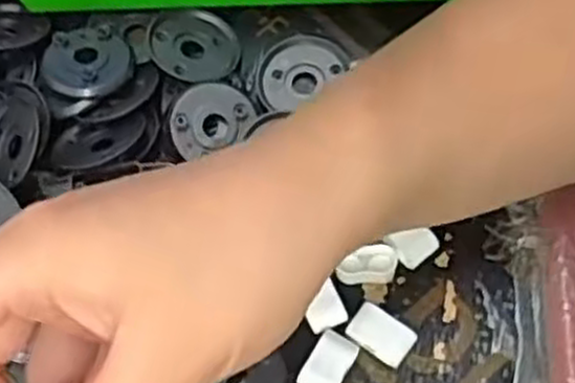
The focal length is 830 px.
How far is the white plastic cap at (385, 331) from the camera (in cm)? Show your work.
Opposite edges: (353, 315), (408, 354)
True size ≈ 2.8 cm
Size in pixels = √((408 - 353)² + (354 - 315)²) = 67 px
Depth = focal length · true size / size in pixels = 830 · 2.8 / 67 = 34.7 cm
